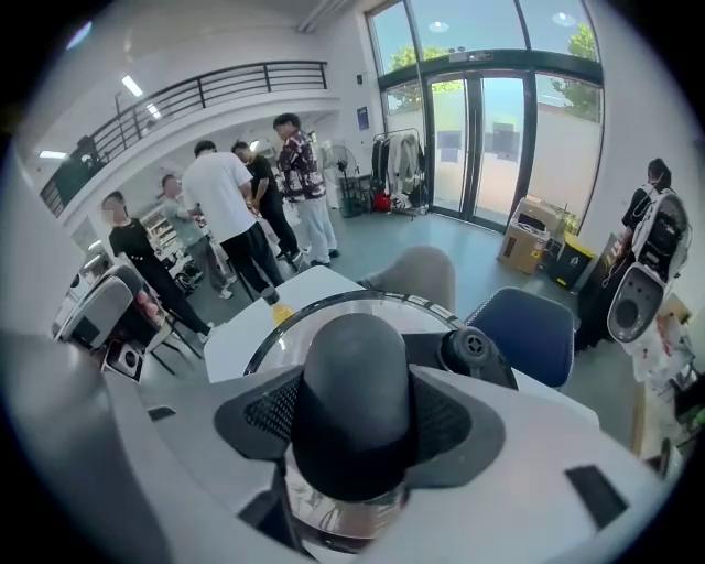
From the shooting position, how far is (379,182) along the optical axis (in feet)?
11.501

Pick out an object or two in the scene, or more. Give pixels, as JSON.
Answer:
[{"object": "lid", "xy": [290, 327]}]

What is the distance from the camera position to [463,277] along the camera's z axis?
186.5cm

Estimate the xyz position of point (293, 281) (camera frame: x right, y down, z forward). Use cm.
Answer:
(-30.3, -2.5, 76.3)

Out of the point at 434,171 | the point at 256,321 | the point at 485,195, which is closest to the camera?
the point at 256,321

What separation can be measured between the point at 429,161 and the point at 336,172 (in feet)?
7.427

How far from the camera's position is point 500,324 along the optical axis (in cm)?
46.0

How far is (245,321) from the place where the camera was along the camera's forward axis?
0.613m

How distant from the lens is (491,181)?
2.100m

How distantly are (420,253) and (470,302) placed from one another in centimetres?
125.8

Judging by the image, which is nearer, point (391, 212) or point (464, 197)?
point (464, 197)

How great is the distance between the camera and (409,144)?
237.3 centimetres

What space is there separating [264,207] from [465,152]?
340.4cm

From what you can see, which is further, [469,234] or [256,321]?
[469,234]

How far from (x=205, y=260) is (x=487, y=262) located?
399.5 cm

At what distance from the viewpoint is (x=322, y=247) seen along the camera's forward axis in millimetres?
2164

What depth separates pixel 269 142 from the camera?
168.03 inches

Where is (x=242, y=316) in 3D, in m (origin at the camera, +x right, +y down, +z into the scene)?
(-0.493, 0.129, 0.632)
